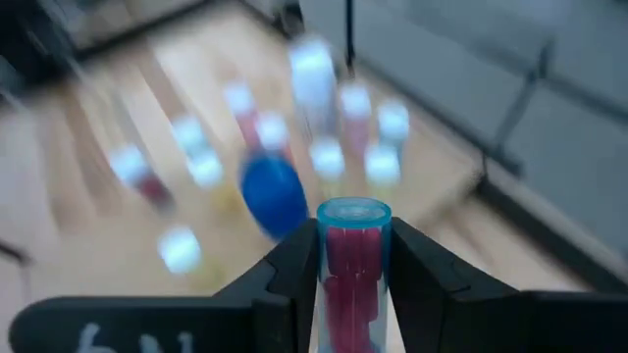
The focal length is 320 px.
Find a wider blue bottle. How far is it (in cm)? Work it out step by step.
Position in the image: (273, 194)
Opposite edges: (249, 209), (297, 177)
Apparent span = √((297 − 249)² + (209 − 177)²) = 58 px
Real span ≈ 3.9 cm
Distance from the camera = focal length × real span / apparent span = 320 × 3.9 / 58 = 21.5 cm
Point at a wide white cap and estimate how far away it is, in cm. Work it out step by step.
Position in the image: (180, 246)
Opposite edges: (163, 259), (196, 241)
Apparent span = √((196 − 163)² + (259 − 241)²) = 38 px
Real span ≈ 2.4 cm
Distance from the camera = focal length × real span / apparent span = 320 × 2.4 / 38 = 20.2 cm
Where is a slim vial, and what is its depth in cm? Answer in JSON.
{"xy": [354, 217], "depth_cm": 9.6}
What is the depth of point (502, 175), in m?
0.317
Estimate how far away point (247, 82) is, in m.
0.451
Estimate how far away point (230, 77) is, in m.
0.460
